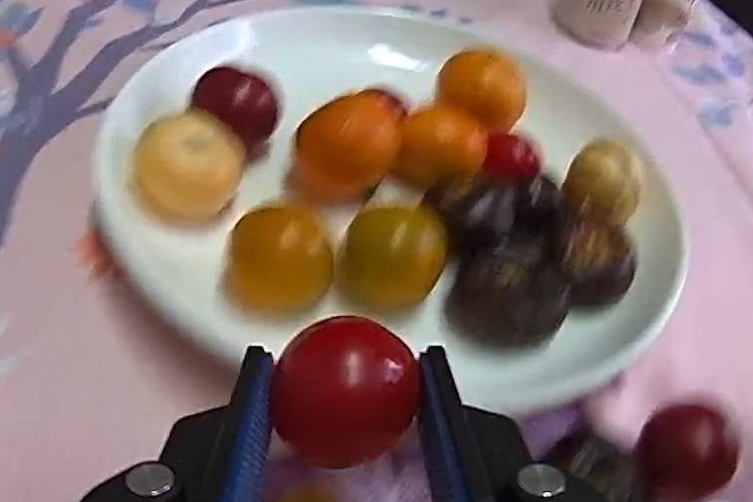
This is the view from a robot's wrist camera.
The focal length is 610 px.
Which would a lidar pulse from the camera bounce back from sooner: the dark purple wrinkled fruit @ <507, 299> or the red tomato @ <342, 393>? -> the red tomato
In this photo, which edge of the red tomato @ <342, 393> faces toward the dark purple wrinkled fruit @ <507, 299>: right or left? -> right
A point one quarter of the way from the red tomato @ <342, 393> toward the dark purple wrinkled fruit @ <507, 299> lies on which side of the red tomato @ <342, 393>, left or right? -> right
